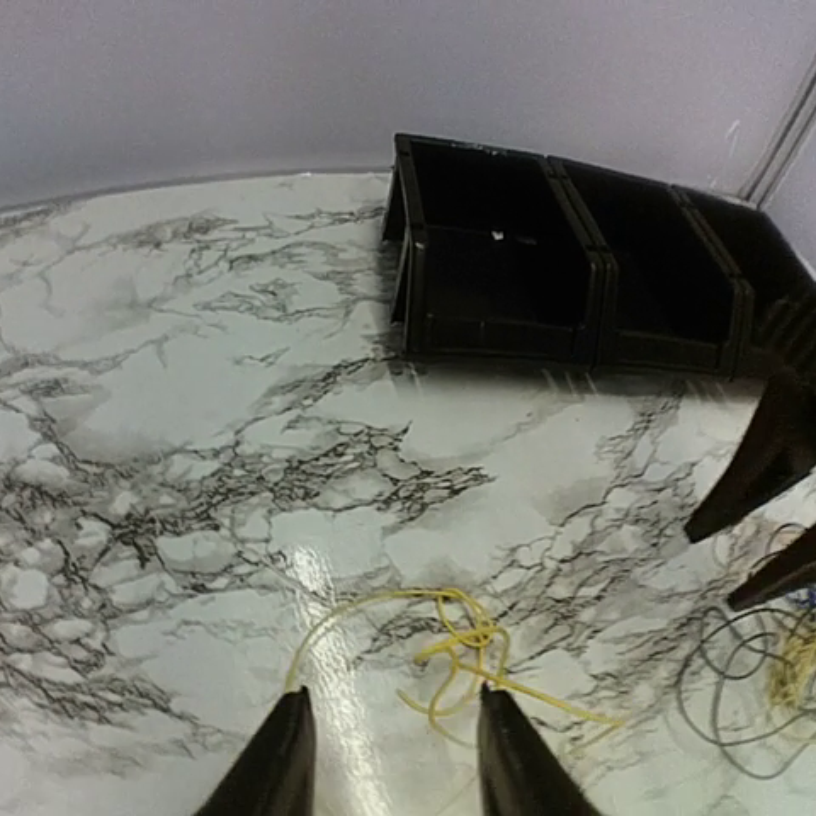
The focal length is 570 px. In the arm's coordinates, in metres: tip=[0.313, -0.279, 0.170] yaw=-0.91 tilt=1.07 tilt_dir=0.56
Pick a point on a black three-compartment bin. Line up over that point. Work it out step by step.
Black three-compartment bin: pixel (575, 264)
Going straight down, the gripper lands at: (330, 755)
Error right in the image ≈ 0.138 m
Error up in the image ≈ 0.273 m
Image right, in the arm's axes = (cos(yaw), sin(yaw)) = (cos(-0.91), sin(-0.91)) = (0.614, -0.790)
Image up, in the arm's axes = (-sin(yaw), cos(yaw)) = (0.790, 0.614)
Move = error right · image right + error up · image up = 0.138 · (0.614, -0.790) + 0.273 · (0.790, 0.614) = (0.300, 0.059) m
Goal = tip + move = (0.313, -0.279) + (0.300, 0.059) = (0.613, -0.220) m
Distance to move = √(0.300² + 0.059²) = 0.306 m
Lined up before moving (within 0.02 m)? 0.306 ≥ 0.02, so no
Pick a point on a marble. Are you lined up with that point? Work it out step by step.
Marble: pixel (140, 437)
Going straight down, the gripper lands at: (330, 755)
Error right in the image ≈ -0.113 m
Error up in the image ≈ 0.156 m
Image right, in the arm's axes = (cos(yaw), sin(yaw)) = (cos(-0.91), sin(-0.91)) = (0.614, -0.790)
Image up, in the arm's axes = (-sin(yaw), cos(yaw)) = (0.790, 0.614)
Move = error right · image right + error up · image up = -0.113 · (0.614, -0.790) + 0.156 · (0.790, 0.614) = (0.054, 0.185) m
Goal = tip + move = (0.313, -0.279) + (0.054, 0.185) = (0.367, -0.094) m
Distance to move = √(0.054² + 0.185²) = 0.193 m
Lined up (within 0.02 m)? 0.193 ≥ 0.02, so no
